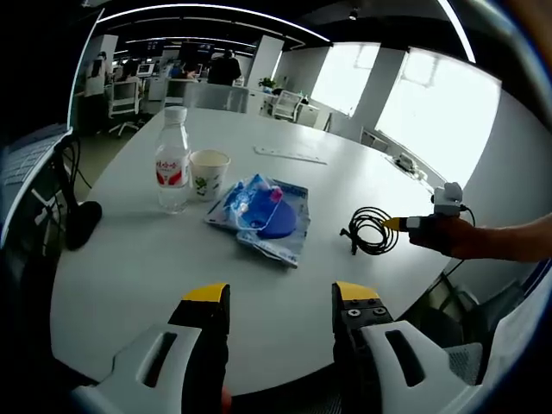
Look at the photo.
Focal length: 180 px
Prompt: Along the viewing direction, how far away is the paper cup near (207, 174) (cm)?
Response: Its depth is about 28.6 centimetres.

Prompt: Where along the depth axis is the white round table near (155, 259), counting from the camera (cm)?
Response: I'd estimate 20.2 centimetres.

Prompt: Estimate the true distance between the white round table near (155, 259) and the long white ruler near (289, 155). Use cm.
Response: Roughly 53.6 centimetres.

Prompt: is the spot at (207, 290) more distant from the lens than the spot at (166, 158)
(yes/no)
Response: no

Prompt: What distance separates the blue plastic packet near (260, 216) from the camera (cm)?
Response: Approximately 30.3 centimetres.

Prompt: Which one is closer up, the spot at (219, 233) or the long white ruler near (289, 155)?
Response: The spot at (219, 233) sits closer.

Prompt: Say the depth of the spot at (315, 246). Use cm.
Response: Close to 32.3 centimetres.

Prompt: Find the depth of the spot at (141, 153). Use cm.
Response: It's about 37.5 centimetres away.

